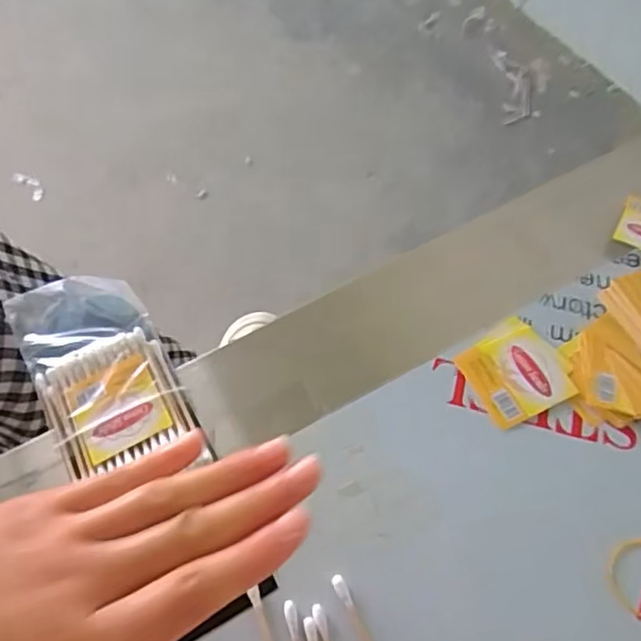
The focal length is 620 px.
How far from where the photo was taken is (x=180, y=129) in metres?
0.984

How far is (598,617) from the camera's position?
24.8 cm

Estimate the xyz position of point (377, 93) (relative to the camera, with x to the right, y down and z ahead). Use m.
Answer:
(0.094, -0.375, 1.018)

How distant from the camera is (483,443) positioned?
0.285 m

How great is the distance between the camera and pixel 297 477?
228 millimetres

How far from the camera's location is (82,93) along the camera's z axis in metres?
1.084

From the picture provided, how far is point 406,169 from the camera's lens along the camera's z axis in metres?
1.008

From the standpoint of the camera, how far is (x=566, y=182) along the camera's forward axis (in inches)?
13.89

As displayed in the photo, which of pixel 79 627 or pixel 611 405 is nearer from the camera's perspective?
pixel 79 627

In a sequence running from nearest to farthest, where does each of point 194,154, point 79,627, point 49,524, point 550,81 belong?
point 79,627 < point 49,524 < point 194,154 < point 550,81

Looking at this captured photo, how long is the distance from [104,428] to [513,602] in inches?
7.61

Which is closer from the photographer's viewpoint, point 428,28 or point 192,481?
point 192,481

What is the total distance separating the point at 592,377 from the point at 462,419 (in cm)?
6.6

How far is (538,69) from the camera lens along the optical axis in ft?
3.506

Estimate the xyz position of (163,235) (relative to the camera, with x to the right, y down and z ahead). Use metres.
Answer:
(-0.253, -0.138, 0.996)

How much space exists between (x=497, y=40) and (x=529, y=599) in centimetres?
104.7

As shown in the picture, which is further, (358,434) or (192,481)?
(358,434)

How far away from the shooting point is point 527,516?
0.882ft

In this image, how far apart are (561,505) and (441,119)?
2.805 feet

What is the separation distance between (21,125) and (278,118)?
431 mm

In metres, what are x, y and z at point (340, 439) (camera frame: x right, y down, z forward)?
(0.009, 0.055, 0.286)

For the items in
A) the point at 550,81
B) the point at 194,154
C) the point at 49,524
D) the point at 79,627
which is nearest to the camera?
the point at 79,627

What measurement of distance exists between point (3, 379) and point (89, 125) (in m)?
0.781
